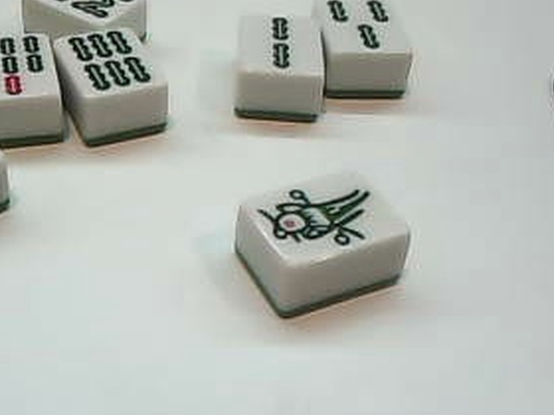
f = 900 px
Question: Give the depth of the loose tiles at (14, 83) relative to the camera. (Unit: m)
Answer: That's 0.315 meters.

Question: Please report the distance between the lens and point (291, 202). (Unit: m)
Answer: The camera is 0.281 meters from point (291, 202).

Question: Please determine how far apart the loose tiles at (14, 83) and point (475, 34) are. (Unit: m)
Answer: The distance is about 0.213 meters.

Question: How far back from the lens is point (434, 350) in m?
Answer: Its depth is about 0.273 meters.

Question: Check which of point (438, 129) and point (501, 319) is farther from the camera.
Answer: Looks like point (438, 129).

